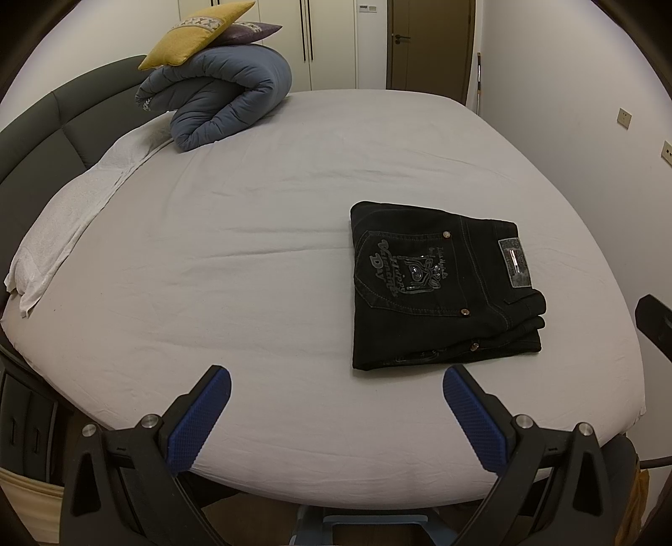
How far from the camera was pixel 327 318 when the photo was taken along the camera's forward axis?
27.9cm

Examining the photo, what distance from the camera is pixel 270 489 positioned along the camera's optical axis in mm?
170

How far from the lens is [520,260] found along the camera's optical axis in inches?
10.97

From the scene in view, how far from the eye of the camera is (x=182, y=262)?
34.4cm

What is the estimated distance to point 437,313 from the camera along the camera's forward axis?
25.8cm

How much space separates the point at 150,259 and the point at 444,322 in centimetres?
44.4

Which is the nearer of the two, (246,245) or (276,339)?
(276,339)

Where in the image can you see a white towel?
(63, 219)

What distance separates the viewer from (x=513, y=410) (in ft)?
0.650

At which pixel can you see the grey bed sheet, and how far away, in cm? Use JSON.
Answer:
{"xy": [251, 251], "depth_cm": 34.8}

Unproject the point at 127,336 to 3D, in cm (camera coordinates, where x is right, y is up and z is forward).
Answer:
(-28.4, -6.6, 26.3)

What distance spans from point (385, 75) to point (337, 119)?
218.9 centimetres

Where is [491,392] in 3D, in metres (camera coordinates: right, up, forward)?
(0.156, -0.106, 0.214)

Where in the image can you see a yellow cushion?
(197, 33)

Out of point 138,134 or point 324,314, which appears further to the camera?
point 138,134

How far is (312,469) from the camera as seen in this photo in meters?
0.182

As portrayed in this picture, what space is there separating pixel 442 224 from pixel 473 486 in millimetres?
313

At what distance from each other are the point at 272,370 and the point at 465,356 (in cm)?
19.5

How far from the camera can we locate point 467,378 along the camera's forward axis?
0.093 m

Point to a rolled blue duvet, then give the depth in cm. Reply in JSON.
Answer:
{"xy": [219, 100], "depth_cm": 63.7}
